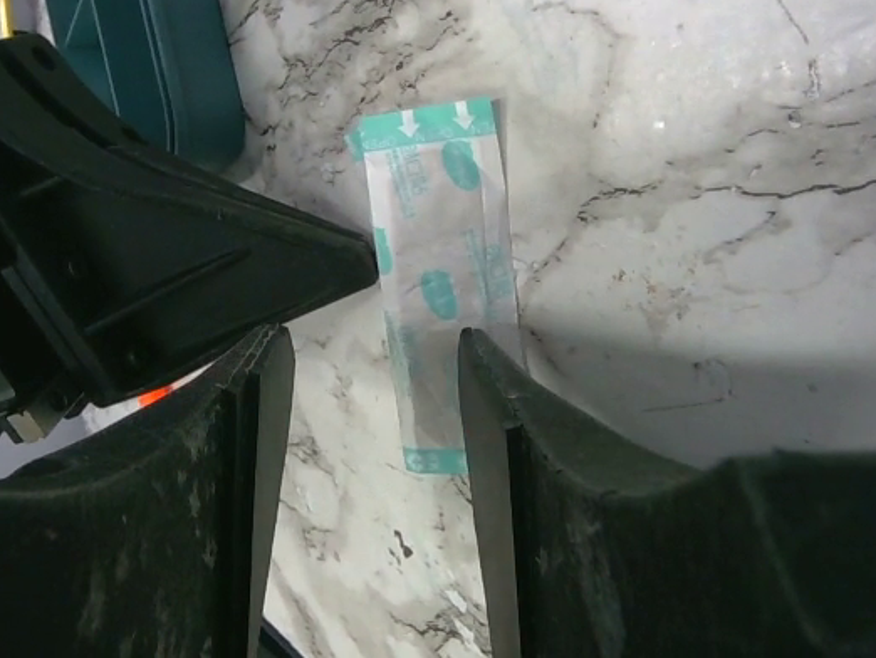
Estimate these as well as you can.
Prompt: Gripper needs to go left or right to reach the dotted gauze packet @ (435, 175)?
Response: Should be right.

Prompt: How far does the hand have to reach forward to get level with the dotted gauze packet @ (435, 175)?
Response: Approx. 4 centimeters.

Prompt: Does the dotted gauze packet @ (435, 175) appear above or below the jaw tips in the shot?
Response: In the shot, the dotted gauze packet @ (435, 175) is above the jaw tips.

